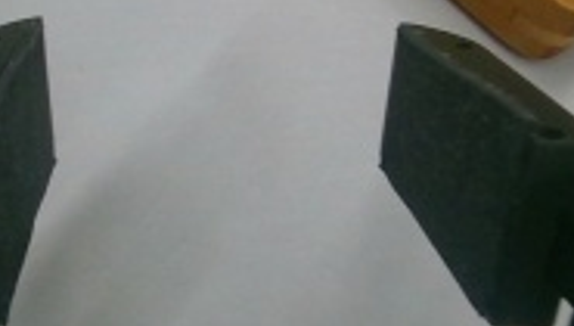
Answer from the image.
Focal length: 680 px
Need depth of pixel 395,138 from the camera. Answer: 111 millimeters
Pixel 243,122 or pixel 510,150: which one is nearer the camera? Answer: pixel 510,150
Please report the distance between the lens and pixel 88,135. Answer: 137 millimeters
Who's farther from the camera here, pixel 97,131 or pixel 525,228? Answer: pixel 97,131
Please tell me the depth of pixel 268,209 as seen from the camera. Answer: 140 millimeters
